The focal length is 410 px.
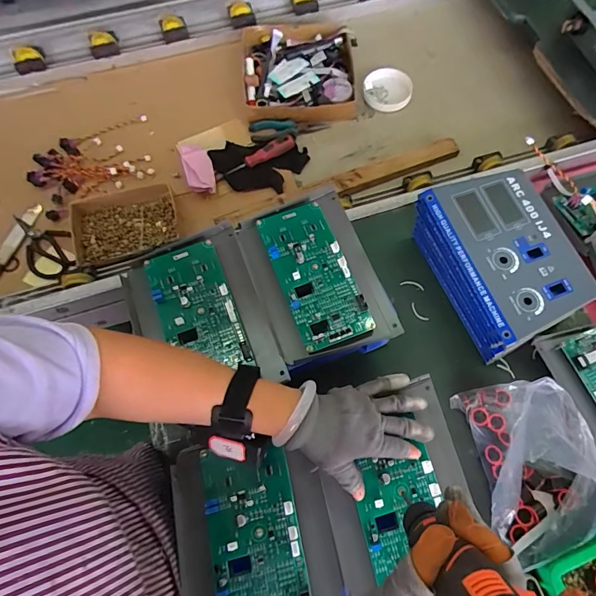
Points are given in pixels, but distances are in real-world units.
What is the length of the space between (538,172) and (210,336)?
2.054 feet

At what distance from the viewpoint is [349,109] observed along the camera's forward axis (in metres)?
0.852

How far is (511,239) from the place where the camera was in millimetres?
491

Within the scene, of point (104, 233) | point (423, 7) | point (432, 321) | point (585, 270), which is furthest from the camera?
point (423, 7)

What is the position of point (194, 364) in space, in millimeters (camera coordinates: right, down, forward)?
(-90, 63, 379)

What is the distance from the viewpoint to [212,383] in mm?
373

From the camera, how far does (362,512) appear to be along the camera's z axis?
39.3 cm

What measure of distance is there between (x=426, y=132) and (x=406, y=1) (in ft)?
1.218

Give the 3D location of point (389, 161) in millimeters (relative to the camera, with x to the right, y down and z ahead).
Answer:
(181, -256, 782)

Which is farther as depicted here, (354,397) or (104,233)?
(104,233)

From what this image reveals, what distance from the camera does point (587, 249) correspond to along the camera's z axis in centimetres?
58.2

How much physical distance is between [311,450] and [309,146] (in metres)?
0.646

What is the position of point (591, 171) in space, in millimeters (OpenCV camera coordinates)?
(529, -225, 681)

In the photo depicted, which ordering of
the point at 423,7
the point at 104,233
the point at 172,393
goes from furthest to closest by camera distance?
1. the point at 423,7
2. the point at 104,233
3. the point at 172,393

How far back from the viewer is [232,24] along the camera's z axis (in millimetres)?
946

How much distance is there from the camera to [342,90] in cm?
86.0

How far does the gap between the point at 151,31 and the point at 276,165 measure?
406 mm

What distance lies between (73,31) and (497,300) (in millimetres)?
951

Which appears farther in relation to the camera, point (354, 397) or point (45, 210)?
point (45, 210)

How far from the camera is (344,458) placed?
37.0 centimetres

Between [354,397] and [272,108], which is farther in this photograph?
[272,108]

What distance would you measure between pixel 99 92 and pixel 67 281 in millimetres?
490

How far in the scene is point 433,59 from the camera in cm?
89.6
